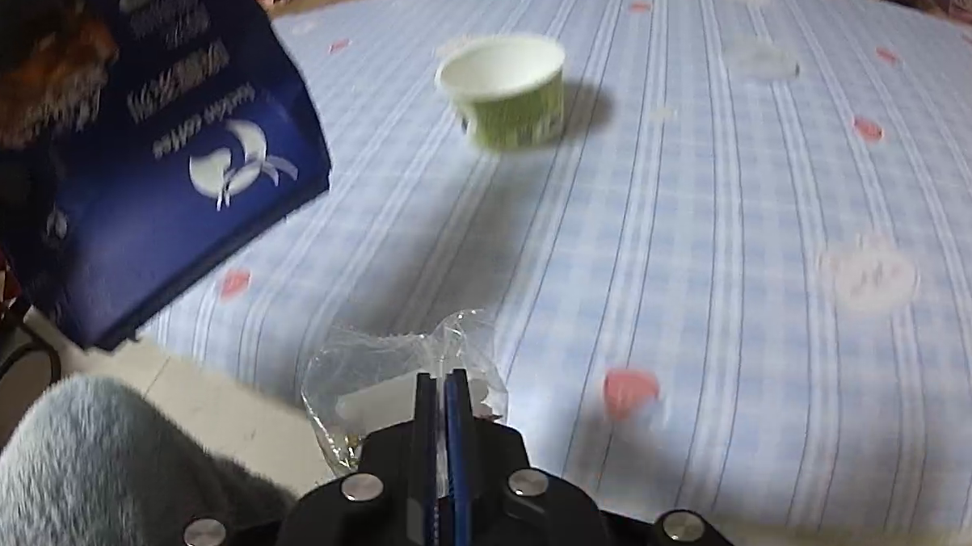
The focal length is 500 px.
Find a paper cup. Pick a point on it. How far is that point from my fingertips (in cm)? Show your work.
Where the fingertips would meet: pixel (440, 404), depth ≈ 12.9 cm
Paper cup: pixel (505, 93), depth ≈ 28.0 cm
Ahead = object depth − fingertip depth = 28.0 − 12.9 = 15.1 cm
Right of the fingertips ≈ 3.9 cm
Down from the fingertips ≈ -13.9 cm
Straight-line distance = √(ahead² + right² + down²) = √(15.1² + 3.9² + (-13.9)²) = 20.9 cm
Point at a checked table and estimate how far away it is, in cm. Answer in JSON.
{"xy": [759, 202], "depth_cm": 23.7}
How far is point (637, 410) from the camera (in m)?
0.190
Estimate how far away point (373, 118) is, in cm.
40.9
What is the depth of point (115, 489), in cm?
25.9
